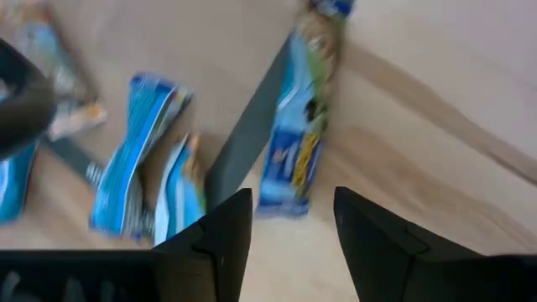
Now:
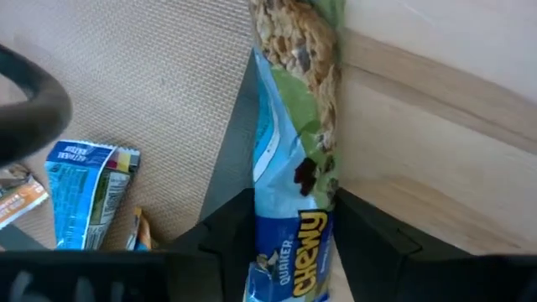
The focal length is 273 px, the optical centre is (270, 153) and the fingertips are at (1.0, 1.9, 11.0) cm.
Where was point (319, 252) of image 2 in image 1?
[309, 162]
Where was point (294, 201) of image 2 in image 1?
[300, 124]
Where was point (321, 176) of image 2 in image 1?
[318, 114]
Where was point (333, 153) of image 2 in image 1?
[327, 101]
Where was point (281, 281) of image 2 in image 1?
[284, 173]
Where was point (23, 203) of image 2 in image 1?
[89, 116]
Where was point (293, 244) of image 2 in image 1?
[295, 151]
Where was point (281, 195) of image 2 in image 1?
[294, 118]
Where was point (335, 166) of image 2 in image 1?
[327, 110]
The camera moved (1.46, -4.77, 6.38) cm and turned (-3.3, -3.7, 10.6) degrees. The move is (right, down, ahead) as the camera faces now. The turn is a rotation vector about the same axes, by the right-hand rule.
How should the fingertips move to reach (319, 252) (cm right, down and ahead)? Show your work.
In image 1: (309, 162)
Lens distortion: small
Without the rotation = (309, 162) rotated by (3.3, 3.7, -10.6) degrees = (327, 137)
Parallax in y = 137 - 252 = -115 px
Pixels from centre = 137 - 153 = -16 px
Depth = (focal length * move down - pixels from centre * move ahead) / parallax = (273 * (-4.77) - (-16) * 6.38) / (-115) = (-1302.21 - (-102.08)) / (-115) = -1200.13 / (-115) = 10.4 cm
Right of the camera = (x - centre x) * depth / focal length = (319 - 270) * 10.4 / 273 = 1.9 cm
Down from the camera = (y - centre y) * depth / focal length = (252 - 153) * 10.4 / 273 = 3.8 cm
From the fingertips = (right, down, depth) - fingertips = (1.9, 3.8, 10.4) - (1.0, 1.9, 11.0) = (0.9, 1.9, -0.6) cm
Between the fingers? maybe
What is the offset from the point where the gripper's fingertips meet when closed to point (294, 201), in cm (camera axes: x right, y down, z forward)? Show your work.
In image 1: (300, 124)
Lens distortion: small
Without the rotation = (300, 124) rotated by (3.3, 3.7, -10.6) degrees = (311, 101)
Parallax in y = 101 - 201 = -100 px
Pixels from centre = 101 - 153 = -52 px
Depth = (focal length * move down - pixels from centre * move ahead) / parallax = (273 * (-4.77) - (-52) * 6.38) / (-100) = (-1302.21 - (-331.76)) / (-100) = -970.45 / (-100) = 9.7 cm
Right of the camera = (x - centre x) * depth / focal length = (294 - 270) * 9.7 / 273 = 0.9 cm
Down from the camera = (y - centre y) * depth / focal length = (201 - 153) * 9.7 / 273 = 1.7 cm
From the fingertips = (right, down, depth) - fingertips = (0.9, 1.7, 9.7) - (1.0, 1.9, 11.0) = (-0.1, -0.2, -1.3) cm
Between the fingers? yes
